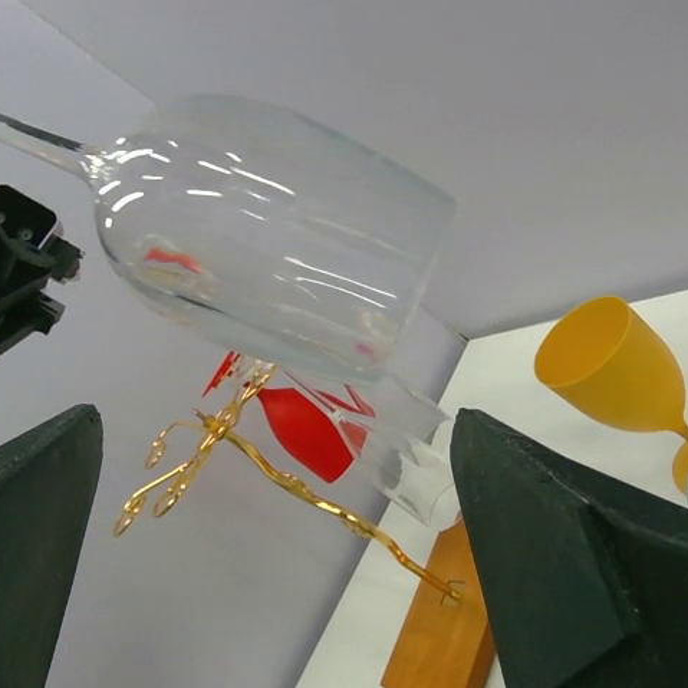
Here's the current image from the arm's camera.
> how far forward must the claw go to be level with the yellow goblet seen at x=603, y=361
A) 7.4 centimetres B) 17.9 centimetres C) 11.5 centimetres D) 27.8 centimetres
B
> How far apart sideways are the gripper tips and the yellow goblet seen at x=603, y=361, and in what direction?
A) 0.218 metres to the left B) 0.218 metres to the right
B
